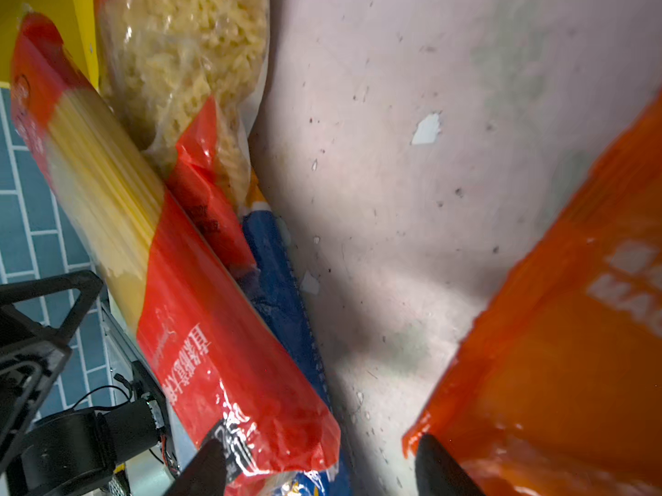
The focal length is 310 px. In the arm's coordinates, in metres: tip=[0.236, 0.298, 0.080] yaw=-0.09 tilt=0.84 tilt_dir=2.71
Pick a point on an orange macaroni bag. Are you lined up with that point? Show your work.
Orange macaroni bag: pixel (587, 406)
Where the gripper would land, going straight down: (417, 373)
Offset right in the picture ≈ 0.056 m
Offset up in the picture ≈ 0.012 m, after correcting for the viewing angle (in raw pixels, the point is below the landing spot)
Picture right, in the arm's axes = (cos(yaw), sin(yaw)) = (cos(-0.09), sin(-0.09)) = (0.996, -0.090)
Picture up, in the arm's axes = (-sin(yaw), cos(yaw)) = (0.090, 0.996)
Move = offset right × picture right + offset up × picture up = 0.056 × (0.996, -0.090) + 0.012 × (0.090, 0.996) = (0.057, 0.007) m
Target = tip + move = (0.236, 0.298) + (0.057, 0.007) = (0.293, 0.305) m
Length of the move = √(0.057² + 0.007²) = 0.057 m
Lined up (within 0.02 m)? 0.057 ≥ 0.02, so no
